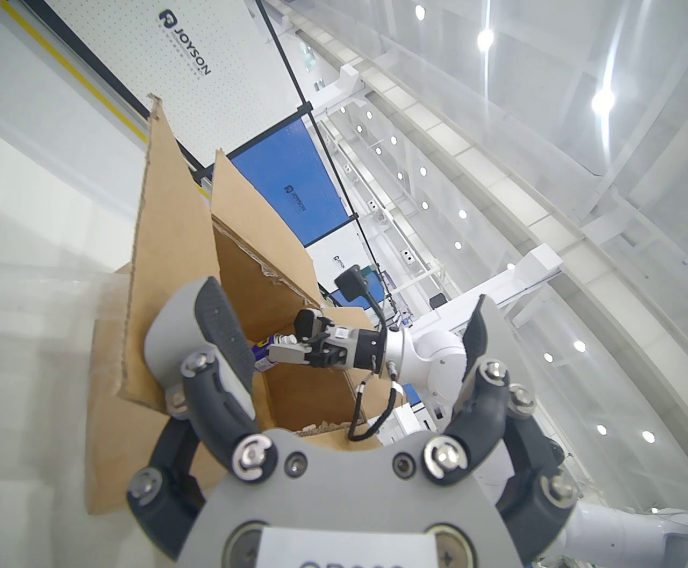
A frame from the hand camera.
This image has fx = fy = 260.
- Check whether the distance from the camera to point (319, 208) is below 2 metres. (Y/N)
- N.
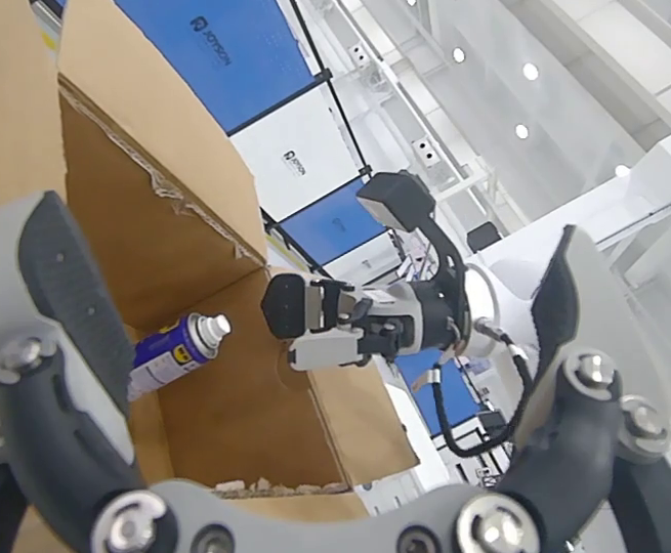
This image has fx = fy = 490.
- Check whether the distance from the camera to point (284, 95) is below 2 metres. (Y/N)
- N.
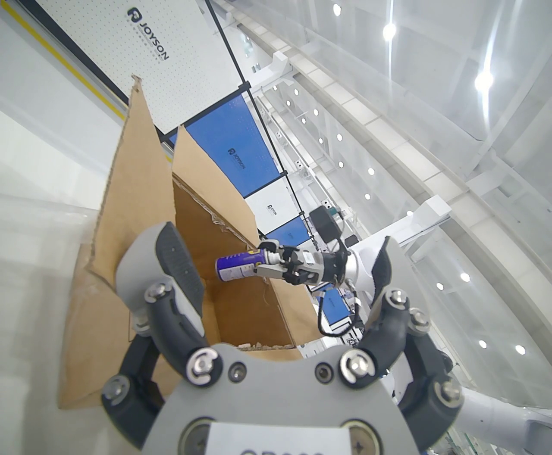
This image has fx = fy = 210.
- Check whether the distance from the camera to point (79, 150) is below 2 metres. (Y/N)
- Y.
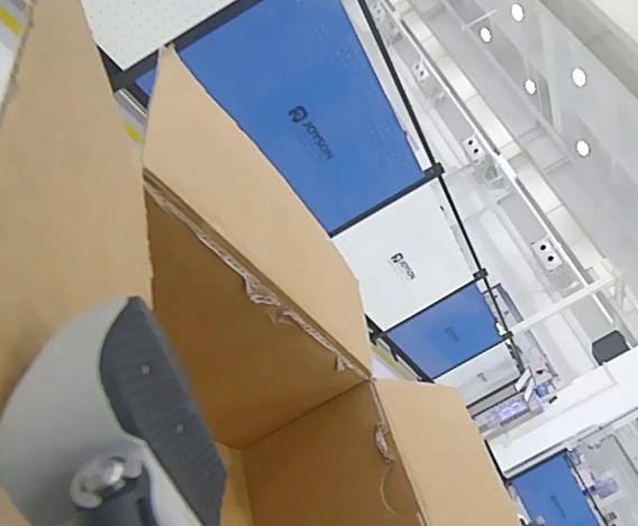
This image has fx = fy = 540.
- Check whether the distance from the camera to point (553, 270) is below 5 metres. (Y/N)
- N.
